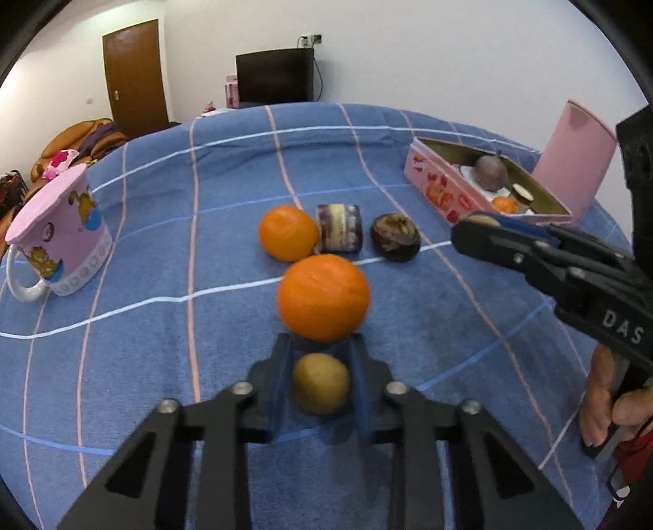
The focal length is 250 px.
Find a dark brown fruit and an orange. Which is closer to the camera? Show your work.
Dark brown fruit: at (395, 234), depth ≈ 16.6 cm
Orange: at (323, 297), depth ≈ 10.6 cm
Comparison: 10.6 < 16.6
Closer to the camera: orange
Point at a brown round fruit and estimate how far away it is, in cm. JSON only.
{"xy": [320, 380], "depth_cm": 9.7}
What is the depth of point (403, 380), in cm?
11.8
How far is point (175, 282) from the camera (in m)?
0.15
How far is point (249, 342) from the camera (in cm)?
12.7
